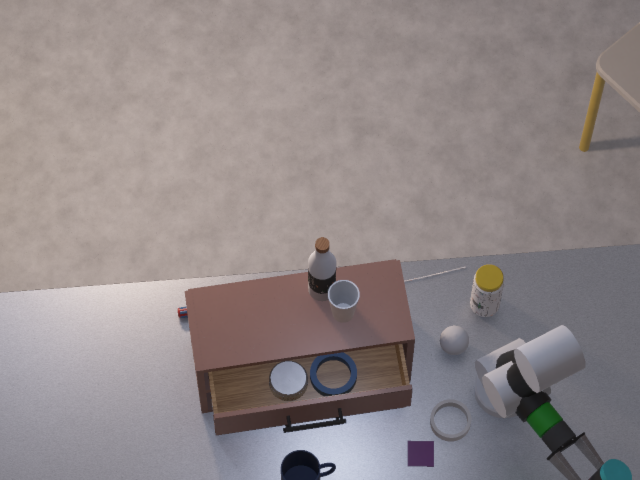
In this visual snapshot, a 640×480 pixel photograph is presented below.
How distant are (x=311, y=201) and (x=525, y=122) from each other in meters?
0.644

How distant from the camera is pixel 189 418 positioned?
16.197 ft

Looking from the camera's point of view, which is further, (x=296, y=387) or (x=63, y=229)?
(x=63, y=229)

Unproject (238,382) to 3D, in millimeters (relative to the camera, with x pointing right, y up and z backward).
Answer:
(-179, -312, -4826)

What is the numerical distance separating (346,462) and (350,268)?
1.441ft

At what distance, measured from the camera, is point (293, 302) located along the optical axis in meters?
4.781

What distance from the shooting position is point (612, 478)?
4.532 meters

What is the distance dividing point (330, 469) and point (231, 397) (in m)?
0.272

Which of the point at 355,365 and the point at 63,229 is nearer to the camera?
the point at 355,365

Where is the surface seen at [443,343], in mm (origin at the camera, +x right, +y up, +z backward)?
(278, -233, -4963)

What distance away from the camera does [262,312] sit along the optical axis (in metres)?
4.771

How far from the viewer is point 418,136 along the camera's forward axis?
611.1 cm

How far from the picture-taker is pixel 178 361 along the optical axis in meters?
4.996

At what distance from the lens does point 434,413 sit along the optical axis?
4.918 meters

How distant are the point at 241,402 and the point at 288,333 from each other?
0.633 ft

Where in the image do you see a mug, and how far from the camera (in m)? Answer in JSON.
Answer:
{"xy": [303, 466], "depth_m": 4.885}

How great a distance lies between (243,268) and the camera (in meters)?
5.938
